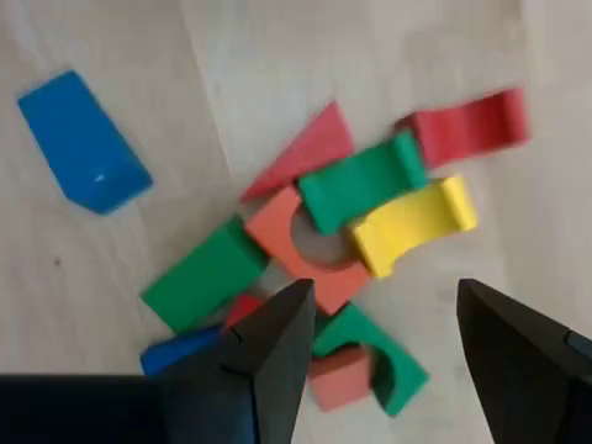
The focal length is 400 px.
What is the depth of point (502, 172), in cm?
23.4
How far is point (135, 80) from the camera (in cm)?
18.9
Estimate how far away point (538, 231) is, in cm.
24.2
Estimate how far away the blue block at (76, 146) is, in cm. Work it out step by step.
Real size: about 3.1 cm
Edge pixels: (50, 165), (112, 123)
Apparent size = sqrt((112 - 50)^2 + (165 - 123)^2) = 75 px
Depth = focal length * real size / apparent size = 400 * 3.1 / 75 = 16.5 cm
